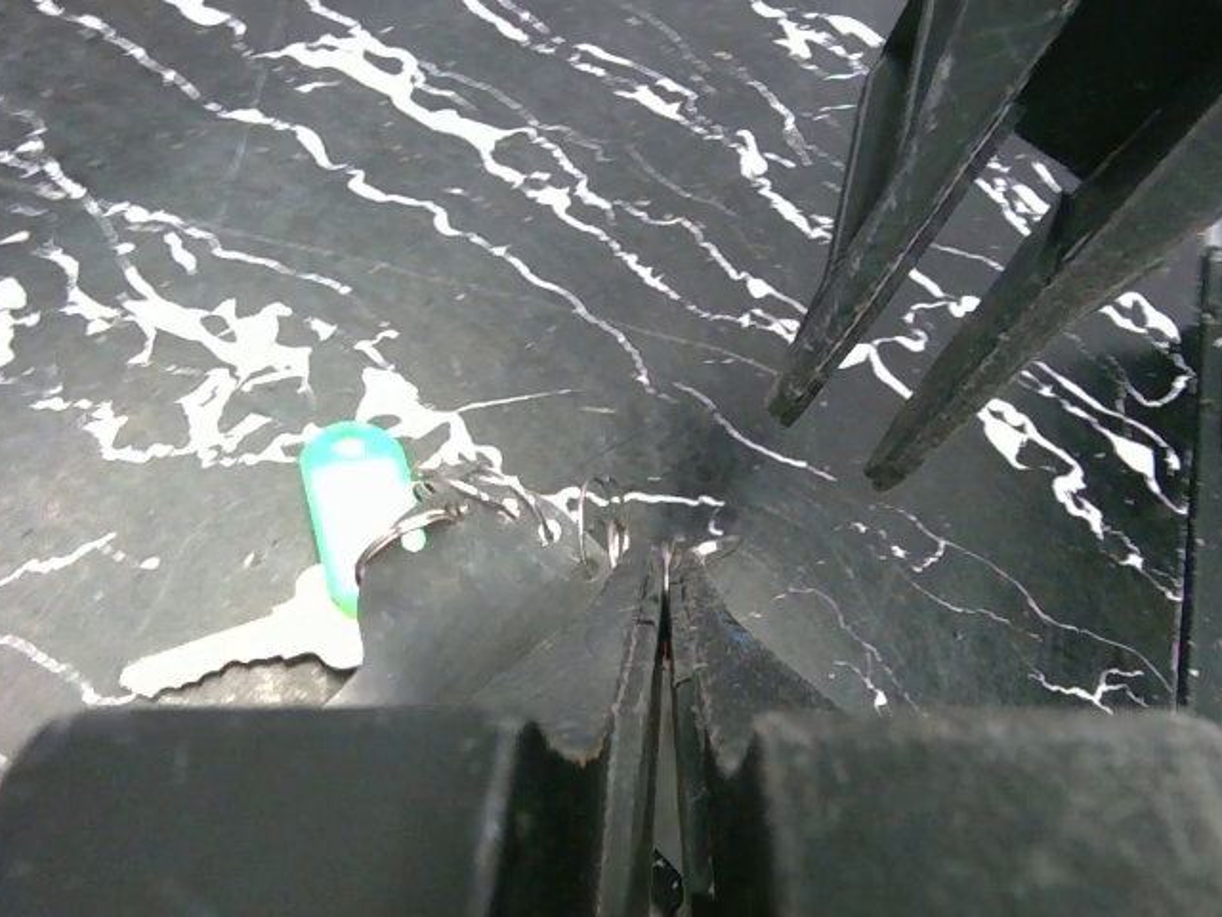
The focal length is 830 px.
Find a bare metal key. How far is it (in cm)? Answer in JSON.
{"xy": [308, 629], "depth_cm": 17.0}
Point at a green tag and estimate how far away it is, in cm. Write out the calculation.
Location: (352, 459)
Endpoints: (314, 526), (411, 505)
Apparent span = sqrt((411 - 314)^2 + (526 - 505)^2) = 99 px
Physical span: about 2.1 cm
Depth = focal length * physical span / apparent span = 830 * 2.1 / 99 = 17.6 cm
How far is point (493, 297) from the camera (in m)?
0.224
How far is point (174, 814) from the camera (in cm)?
3.1
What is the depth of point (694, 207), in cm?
26.9
